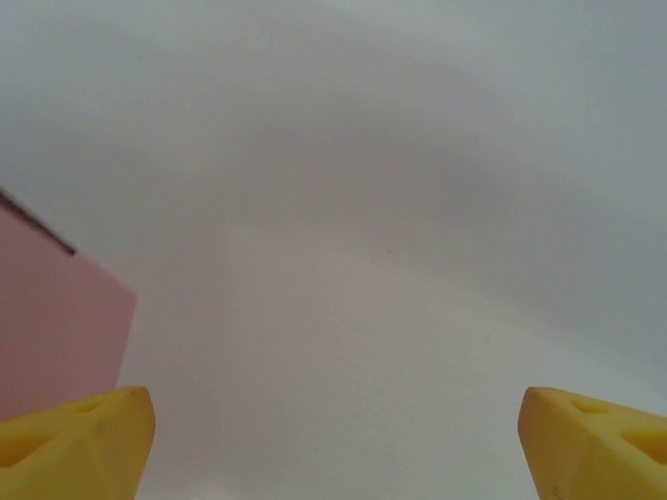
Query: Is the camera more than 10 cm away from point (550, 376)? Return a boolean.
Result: true
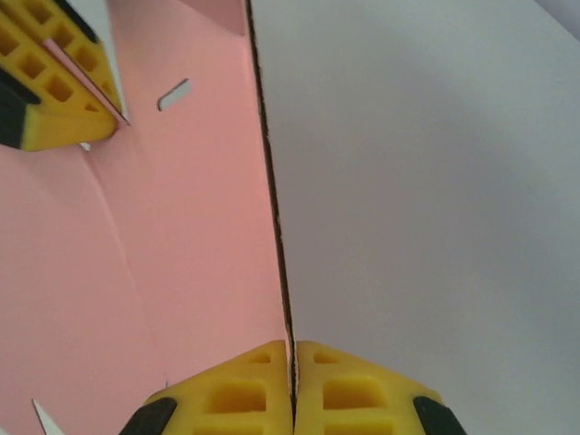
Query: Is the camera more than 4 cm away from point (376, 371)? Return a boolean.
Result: true
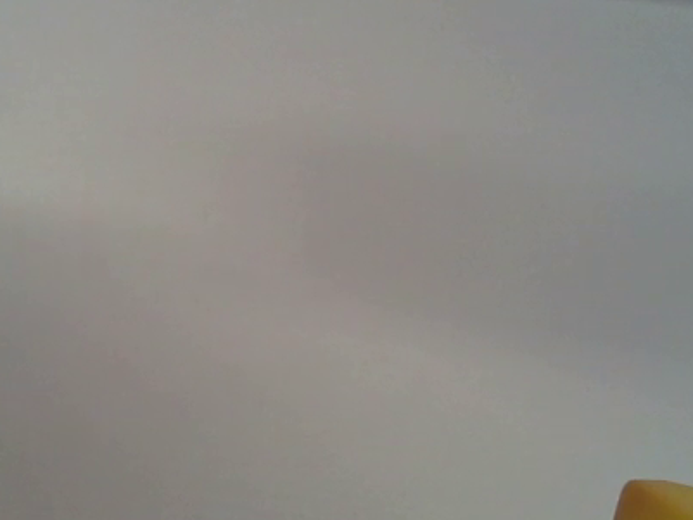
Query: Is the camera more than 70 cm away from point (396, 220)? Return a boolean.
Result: false
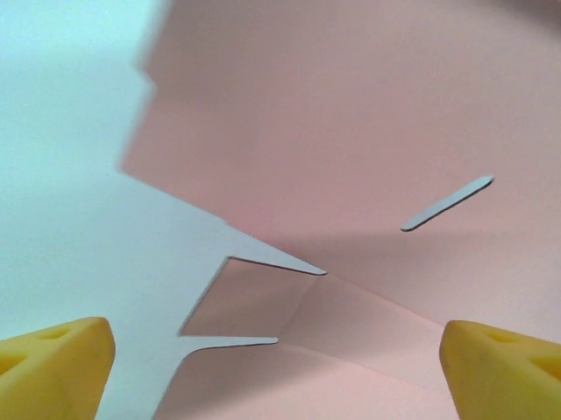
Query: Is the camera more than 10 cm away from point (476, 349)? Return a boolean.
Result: false
